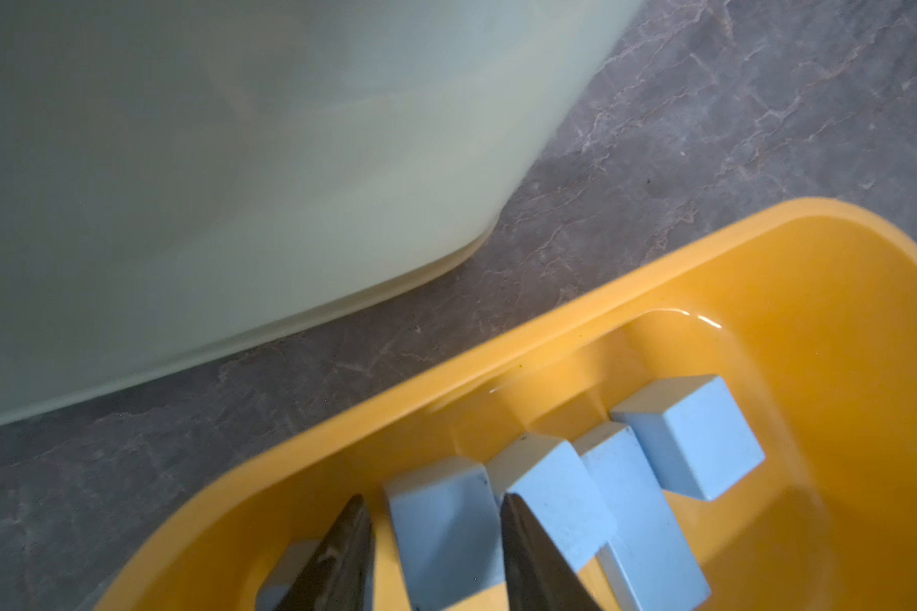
For the fingertips to be even with the yellow tray at column 789, row 304, the arm must advance 58 millimeters.
The gripper's remaining advance to be level with the blue block at column 537, row 469 is 10 millimeters.
Lining the jaws up with the yellow tray at column 789, row 304 requires a translation of 140 millimeters right and 28 millimeters up.
The end effector points straight at the light-blue block at column 683, row 414 after shifting 86 millimeters right and 4 millimeters up.
To line up with the blue block at column 537, row 469, the gripper must shift right.
Along the camera's viewing axis, the light-blue block at column 683, row 414 is 118 millimeters out.
